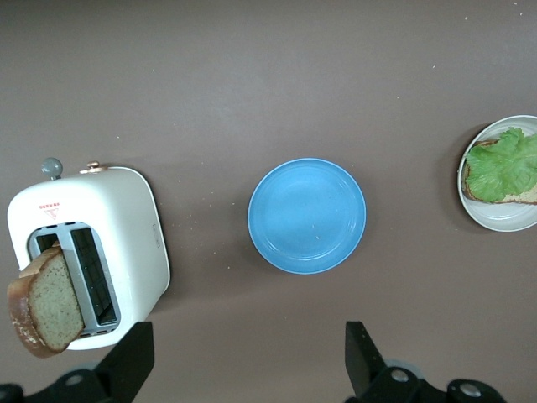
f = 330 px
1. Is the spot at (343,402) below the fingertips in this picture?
yes
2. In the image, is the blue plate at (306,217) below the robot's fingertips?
no
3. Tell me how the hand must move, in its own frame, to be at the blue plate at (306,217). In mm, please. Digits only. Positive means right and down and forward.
(70, -7, 396)
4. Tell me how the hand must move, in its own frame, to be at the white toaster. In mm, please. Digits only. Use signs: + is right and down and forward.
(-187, -14, 230)
